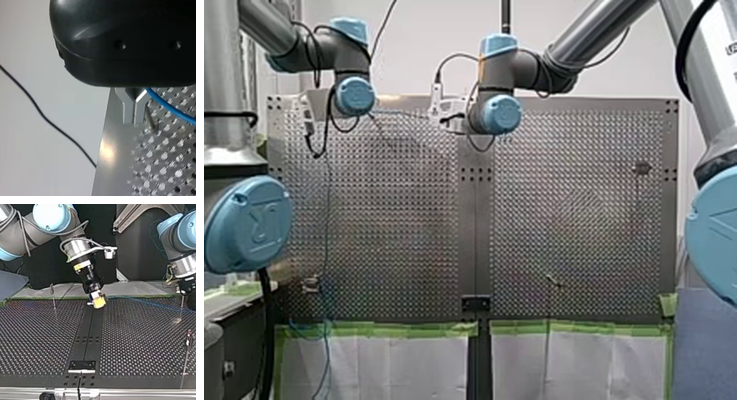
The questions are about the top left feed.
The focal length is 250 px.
the thin post at column 151, row 120 observed depth (millimetres) ... 318
viewer distance to pixel column 11, row 40 (millimetres) ... 1404
pixel column 152, row 133 range from camera (millimetres) ... 344
depth at pixel column 166, row 90 (millimetres) ... 361
distance from camera to pixel column 8, row 124 (millimetres) ... 1247
